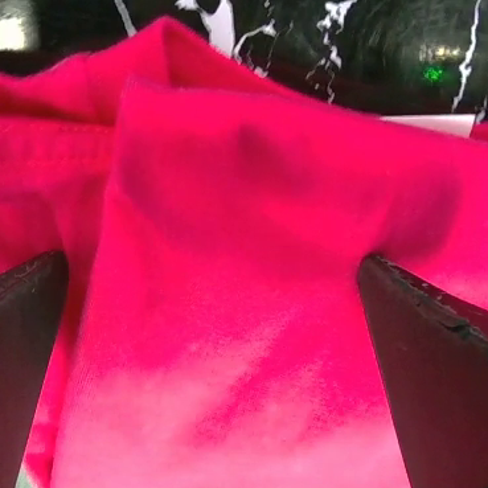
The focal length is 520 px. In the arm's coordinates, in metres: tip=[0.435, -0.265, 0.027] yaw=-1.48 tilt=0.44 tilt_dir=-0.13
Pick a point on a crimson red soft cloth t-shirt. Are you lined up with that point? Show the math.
Crimson red soft cloth t-shirt: pixel (214, 204)
Where the gripper would land: (212, 270)
Gap right in the picture ≈ -0.001 m
Gap up in the picture ≈ 0.025 m
Picture right, in the arm's axes = (cos(yaw), sin(yaw)) = (cos(-1.48), sin(-1.48)) = (0.091, -0.996)
Picture up, in the arm's axes = (-sin(yaw), cos(yaw)) = (0.996, 0.091)
Move = gap right × picture right + gap up × picture up = -0.001 × (0.091, -0.996) + 0.025 × (0.996, 0.091) = (0.025, 0.003) m
Goal = tip + move = (0.435, -0.265) + (0.025, 0.003) = (0.460, -0.262) m
Length of the move = √(0.025² + 0.003²) = 0.025 m
Lined up (within 0.02 m)? 0.025 ≥ 0.02, so no
